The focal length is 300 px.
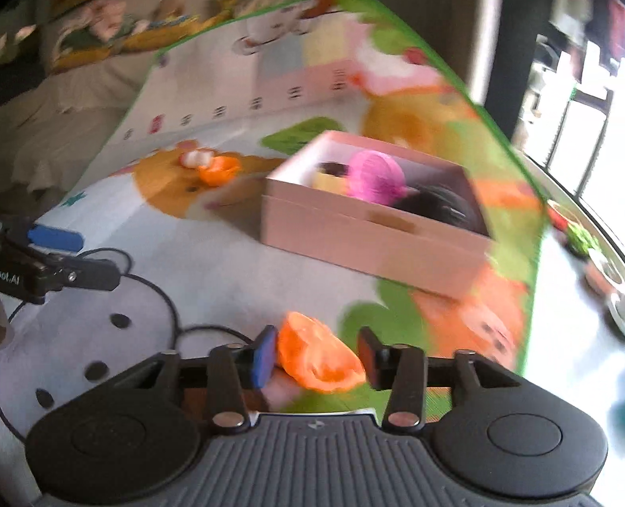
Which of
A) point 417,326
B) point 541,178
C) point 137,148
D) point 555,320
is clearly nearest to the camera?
point 417,326

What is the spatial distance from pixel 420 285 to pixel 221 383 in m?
0.22

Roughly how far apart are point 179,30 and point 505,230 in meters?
1.43

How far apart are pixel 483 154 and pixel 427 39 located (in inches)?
30.94

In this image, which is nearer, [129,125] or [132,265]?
[132,265]

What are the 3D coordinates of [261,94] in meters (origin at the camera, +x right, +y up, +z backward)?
(-0.115, 0.358, -0.592)

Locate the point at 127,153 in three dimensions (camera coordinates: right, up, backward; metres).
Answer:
(-0.488, 0.267, -0.642)

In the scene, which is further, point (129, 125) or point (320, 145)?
point (129, 125)

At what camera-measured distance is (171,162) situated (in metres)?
0.40

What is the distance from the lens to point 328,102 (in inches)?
20.53

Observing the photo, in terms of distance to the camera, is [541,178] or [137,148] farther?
[541,178]

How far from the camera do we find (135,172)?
362mm

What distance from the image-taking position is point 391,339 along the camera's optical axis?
20.9 cm

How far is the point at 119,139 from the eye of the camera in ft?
2.21

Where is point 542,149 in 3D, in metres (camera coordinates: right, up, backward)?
(2.575, 1.199, -2.443)

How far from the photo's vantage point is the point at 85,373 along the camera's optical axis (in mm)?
148

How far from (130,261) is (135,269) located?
15mm

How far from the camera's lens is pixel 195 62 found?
61.7 centimetres

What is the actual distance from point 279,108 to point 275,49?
0.15 m

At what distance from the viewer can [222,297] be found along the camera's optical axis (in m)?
0.22

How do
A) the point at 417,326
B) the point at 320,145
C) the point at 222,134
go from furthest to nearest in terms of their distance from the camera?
the point at 222,134, the point at 320,145, the point at 417,326

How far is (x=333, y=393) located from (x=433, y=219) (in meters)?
0.15

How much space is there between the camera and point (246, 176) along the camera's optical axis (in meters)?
0.39
